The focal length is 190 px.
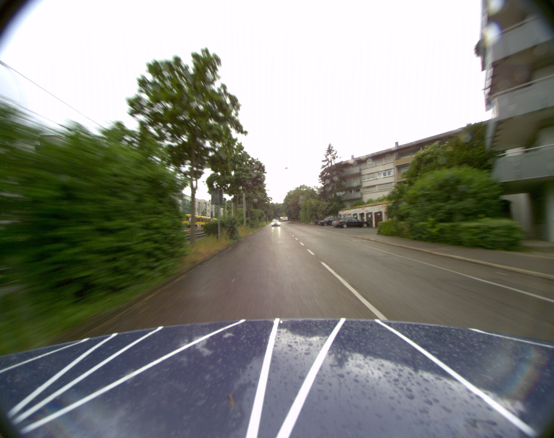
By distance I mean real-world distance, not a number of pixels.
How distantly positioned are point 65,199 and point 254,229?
82.5 ft

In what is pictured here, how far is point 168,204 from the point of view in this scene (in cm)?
560

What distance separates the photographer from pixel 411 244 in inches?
421

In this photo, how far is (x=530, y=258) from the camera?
678cm

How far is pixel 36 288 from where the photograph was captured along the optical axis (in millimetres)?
2714

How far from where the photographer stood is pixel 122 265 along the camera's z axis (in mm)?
3782

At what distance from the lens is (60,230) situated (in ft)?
9.51

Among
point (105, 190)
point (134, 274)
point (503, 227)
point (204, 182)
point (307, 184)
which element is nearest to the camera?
point (105, 190)

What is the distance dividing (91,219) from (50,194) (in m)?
0.78

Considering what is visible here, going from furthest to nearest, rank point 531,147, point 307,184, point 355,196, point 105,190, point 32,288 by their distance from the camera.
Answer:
1. point 307,184
2. point 355,196
3. point 531,147
4. point 105,190
5. point 32,288

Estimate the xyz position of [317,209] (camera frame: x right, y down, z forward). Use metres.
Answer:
(9.28, -2.80, 45.32)

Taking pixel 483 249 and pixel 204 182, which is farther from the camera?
pixel 204 182

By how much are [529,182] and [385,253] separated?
255 inches

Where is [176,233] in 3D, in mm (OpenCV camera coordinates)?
(-2981, 369, 5711)

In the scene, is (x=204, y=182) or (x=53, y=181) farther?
(x=204, y=182)

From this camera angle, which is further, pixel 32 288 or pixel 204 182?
pixel 204 182

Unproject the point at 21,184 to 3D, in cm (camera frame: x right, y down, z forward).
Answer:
(-323, -46, 245)

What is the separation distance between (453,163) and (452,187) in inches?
507

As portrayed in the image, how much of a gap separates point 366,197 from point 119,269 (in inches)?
1825

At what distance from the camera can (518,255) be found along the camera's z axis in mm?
7292

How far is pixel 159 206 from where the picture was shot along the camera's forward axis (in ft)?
16.1

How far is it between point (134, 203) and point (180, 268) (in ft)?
8.82

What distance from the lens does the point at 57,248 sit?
283cm
